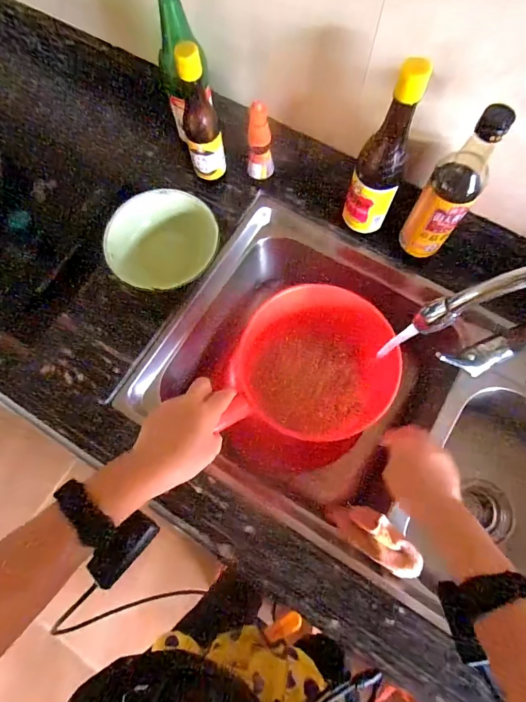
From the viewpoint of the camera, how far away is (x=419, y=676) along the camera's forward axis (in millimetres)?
460

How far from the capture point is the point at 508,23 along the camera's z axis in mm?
454

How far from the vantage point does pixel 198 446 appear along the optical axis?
0.418 meters

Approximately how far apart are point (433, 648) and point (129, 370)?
533mm

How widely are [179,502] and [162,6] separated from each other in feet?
2.067

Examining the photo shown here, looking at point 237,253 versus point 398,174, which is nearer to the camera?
point 398,174

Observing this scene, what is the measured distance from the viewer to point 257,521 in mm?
527

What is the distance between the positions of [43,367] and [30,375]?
2.1 cm

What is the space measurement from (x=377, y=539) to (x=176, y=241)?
0.515 m

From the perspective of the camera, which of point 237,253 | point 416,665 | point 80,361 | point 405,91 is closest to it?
point 405,91

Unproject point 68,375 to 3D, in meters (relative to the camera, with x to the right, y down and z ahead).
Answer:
(-0.291, 0.037, 0.582)

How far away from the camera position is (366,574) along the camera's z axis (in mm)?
511

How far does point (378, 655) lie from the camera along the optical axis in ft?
1.566

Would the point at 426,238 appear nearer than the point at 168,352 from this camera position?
Yes

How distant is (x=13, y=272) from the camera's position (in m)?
0.685

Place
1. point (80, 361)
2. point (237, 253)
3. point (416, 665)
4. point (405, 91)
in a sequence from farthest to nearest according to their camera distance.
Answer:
point (237, 253), point (80, 361), point (416, 665), point (405, 91)

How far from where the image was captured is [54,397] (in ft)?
1.884

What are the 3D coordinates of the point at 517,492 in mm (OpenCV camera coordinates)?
(447, 248, 683)

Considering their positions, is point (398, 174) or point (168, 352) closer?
point (398, 174)

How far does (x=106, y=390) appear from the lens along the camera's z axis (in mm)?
576

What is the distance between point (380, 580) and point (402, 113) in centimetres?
57.3

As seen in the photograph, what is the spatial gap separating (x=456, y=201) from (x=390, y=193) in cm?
8.6

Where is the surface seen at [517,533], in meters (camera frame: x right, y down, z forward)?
(0.439, 0.315, 0.671)
